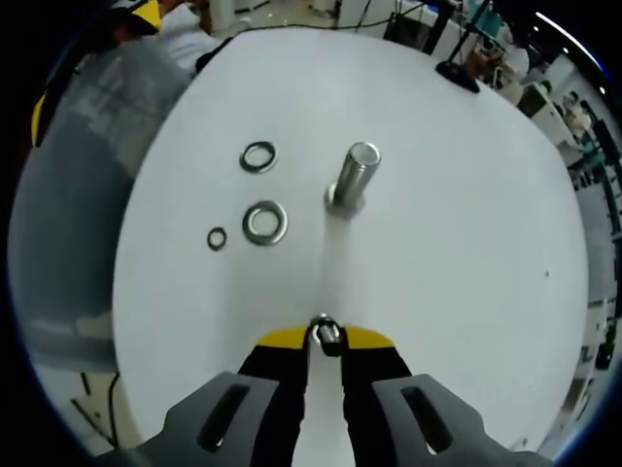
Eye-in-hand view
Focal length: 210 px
The large bolt near x=350, y=176 lies at roughly 11 centimetres from the camera.
The estimated depth of the surface at x=362, y=82 from the camera is 21 centimetres.
In this photo, of the surface at x=283, y=338 and the surface at x=299, y=192, the more distant one is the surface at x=299, y=192.
